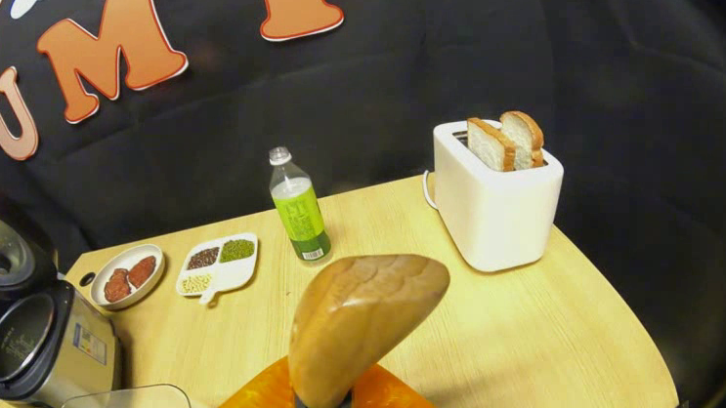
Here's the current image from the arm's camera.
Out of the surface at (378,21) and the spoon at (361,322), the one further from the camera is the surface at (378,21).
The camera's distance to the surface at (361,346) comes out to 3 inches.
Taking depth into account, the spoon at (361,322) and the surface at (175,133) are 26 inches apart.
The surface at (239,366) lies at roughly 13 inches from the camera.
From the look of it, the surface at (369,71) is 22 inches from the camera.
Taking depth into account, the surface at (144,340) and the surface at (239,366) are 8 inches apart.
